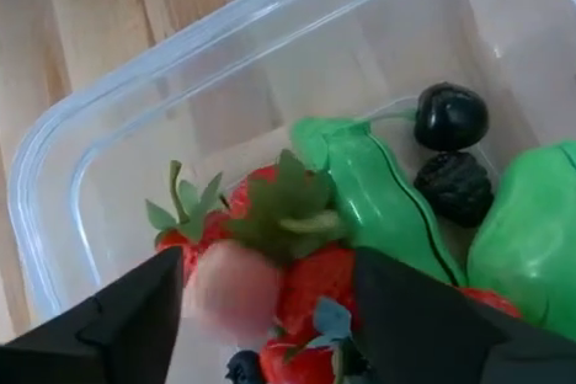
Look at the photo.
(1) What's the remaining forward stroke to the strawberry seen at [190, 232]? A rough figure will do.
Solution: 2 centimeters
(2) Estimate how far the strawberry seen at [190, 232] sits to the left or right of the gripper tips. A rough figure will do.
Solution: left 3 centimeters
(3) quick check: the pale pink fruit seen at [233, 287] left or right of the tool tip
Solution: left
